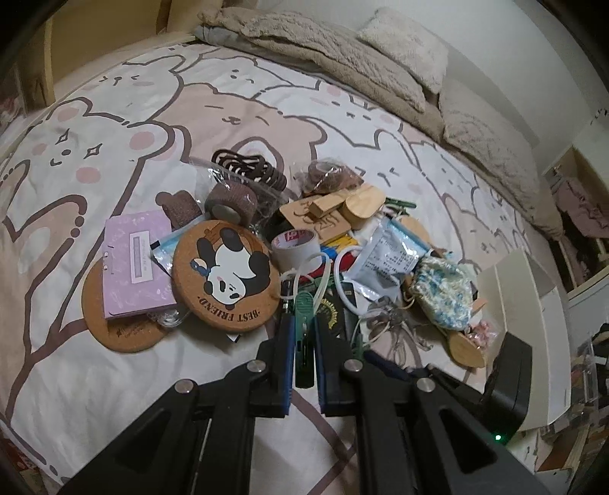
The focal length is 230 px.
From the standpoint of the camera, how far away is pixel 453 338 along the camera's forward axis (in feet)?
0.806

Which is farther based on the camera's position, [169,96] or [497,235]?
[497,235]

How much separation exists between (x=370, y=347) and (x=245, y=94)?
50.7 cm

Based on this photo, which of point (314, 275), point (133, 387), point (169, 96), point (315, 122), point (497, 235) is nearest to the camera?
point (133, 387)

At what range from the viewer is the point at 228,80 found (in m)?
0.393

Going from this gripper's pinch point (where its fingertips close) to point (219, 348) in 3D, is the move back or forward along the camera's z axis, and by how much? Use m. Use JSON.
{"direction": "forward", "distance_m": 0.047}

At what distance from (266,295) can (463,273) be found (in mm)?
262

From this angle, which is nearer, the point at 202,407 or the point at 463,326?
the point at 202,407

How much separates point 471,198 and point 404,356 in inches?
21.66

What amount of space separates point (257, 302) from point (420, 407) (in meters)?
0.146

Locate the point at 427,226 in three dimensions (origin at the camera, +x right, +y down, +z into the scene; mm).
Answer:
(219, -60, 365)

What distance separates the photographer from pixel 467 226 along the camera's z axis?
436mm

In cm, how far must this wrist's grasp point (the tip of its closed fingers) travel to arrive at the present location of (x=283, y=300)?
8.0

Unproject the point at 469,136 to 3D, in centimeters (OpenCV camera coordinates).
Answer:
(62.7, -47.1, 62.0)

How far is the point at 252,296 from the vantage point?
18.2 centimetres

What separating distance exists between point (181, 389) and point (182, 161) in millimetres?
284

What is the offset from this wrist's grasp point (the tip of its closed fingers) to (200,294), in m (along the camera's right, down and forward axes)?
(-0.070, -0.011, 0.020)

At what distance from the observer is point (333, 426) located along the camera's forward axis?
0.175m

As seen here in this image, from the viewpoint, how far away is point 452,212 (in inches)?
17.09

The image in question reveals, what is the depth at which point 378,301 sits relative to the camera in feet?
0.797

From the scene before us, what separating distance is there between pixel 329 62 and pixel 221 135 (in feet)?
1.746

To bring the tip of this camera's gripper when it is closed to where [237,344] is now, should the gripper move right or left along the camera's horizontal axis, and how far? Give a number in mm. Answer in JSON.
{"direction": "left", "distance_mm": 55}

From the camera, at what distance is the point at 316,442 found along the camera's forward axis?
16.2 cm

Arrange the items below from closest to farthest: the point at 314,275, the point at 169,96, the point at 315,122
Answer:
the point at 314,275 < the point at 169,96 < the point at 315,122

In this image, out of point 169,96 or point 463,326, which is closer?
point 463,326

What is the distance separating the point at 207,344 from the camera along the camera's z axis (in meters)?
0.174

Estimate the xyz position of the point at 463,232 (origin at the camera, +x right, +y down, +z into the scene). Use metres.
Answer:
(0.346, -0.062, 0.414)
